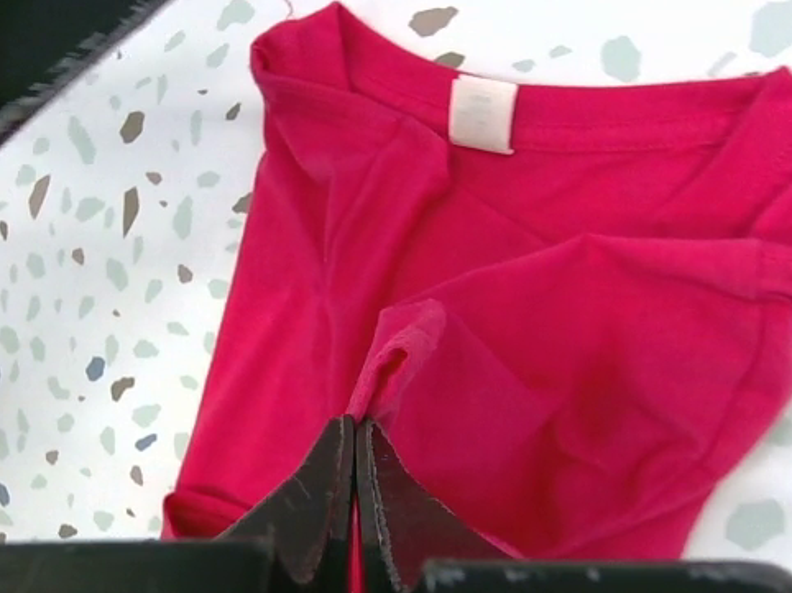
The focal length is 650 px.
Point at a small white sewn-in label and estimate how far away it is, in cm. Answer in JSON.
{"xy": [482, 102], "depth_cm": 24.7}
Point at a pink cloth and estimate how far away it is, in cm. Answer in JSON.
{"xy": [575, 319], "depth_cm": 24.2}
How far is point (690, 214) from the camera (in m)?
0.231
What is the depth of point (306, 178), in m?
0.288
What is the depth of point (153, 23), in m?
0.342
